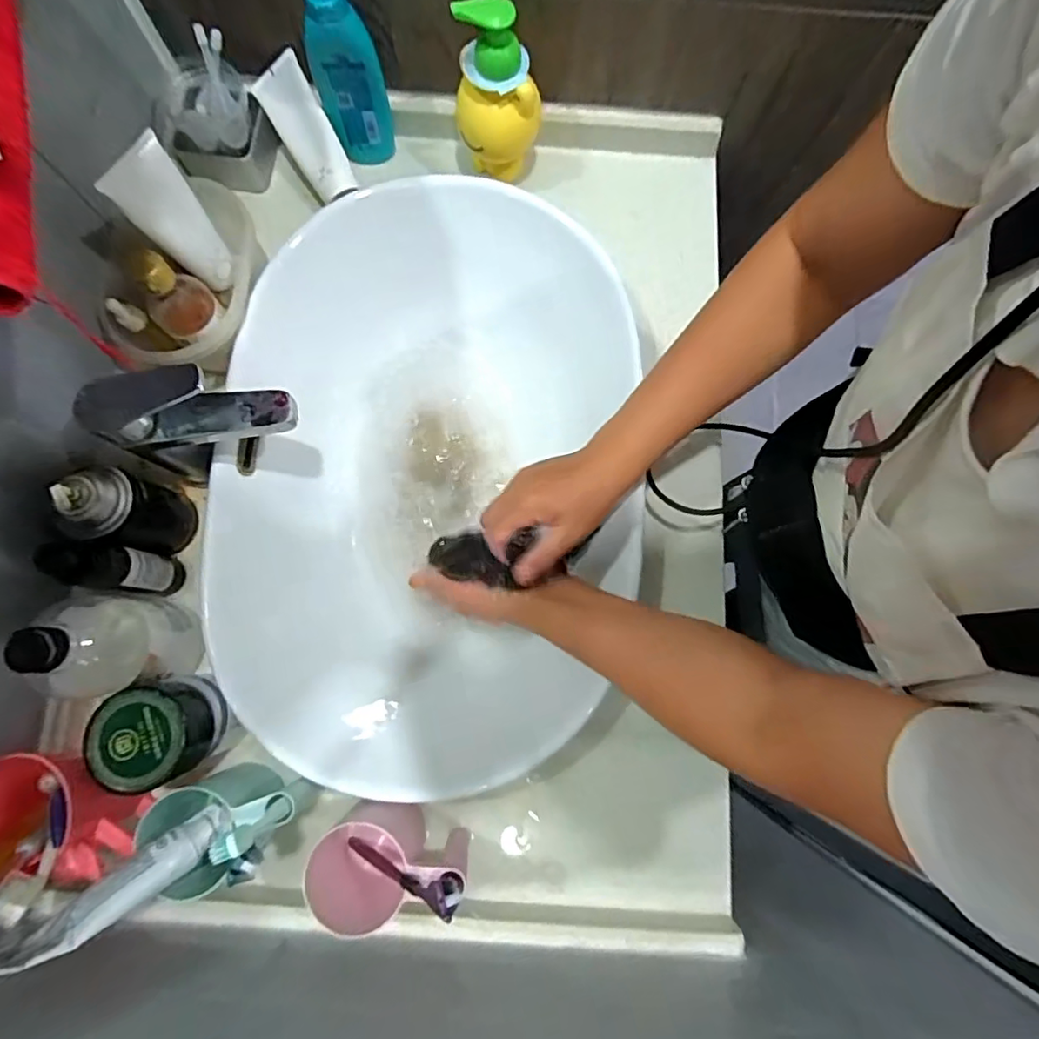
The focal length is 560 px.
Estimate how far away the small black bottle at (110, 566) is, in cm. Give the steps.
Edges: (34, 560), (186, 576)
True span: about 12.6 cm
Span in pixels = sqrt((186 - 34)^2 + (576 - 560)^2) = 153 px
Distance = focal length * true span / span in pixels = 560 * 12.6 / 153 = 46.1 cm
